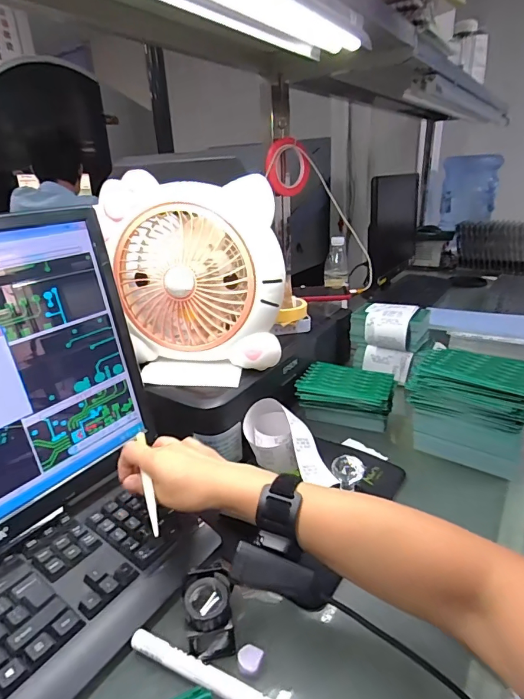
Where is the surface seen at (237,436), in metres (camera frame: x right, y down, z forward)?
(-0.033, 0.118, 0.575)

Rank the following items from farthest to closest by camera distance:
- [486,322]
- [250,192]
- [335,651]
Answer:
[486,322] → [250,192] → [335,651]

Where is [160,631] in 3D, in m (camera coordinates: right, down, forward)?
(-0.091, 0.253, 0.380)

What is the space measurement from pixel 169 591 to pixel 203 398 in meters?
0.227

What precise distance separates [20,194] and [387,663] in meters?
1.728

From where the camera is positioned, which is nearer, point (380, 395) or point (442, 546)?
point (442, 546)

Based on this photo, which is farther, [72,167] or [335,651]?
[72,167]

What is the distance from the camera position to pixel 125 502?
48.9 centimetres

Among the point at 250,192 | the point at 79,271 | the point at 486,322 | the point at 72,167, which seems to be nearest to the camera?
the point at 79,271

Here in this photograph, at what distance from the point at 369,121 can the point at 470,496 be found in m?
1.490

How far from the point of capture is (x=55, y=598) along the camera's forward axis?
38.7 centimetres

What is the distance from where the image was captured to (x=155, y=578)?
0.418 m

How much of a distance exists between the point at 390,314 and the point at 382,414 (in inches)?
8.48

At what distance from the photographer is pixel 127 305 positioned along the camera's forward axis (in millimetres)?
592

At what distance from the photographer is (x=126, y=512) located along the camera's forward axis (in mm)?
474

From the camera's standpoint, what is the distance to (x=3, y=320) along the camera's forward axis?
40.2 cm

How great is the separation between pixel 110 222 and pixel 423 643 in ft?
1.900

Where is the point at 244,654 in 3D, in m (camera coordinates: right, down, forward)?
(-0.015, 0.257, 0.359)

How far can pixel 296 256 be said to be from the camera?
1835 millimetres

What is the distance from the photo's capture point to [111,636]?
1.216 feet

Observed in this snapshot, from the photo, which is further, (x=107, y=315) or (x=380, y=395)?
(x=380, y=395)

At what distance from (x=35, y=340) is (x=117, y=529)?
8.56 inches

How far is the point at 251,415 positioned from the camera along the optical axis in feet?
1.924
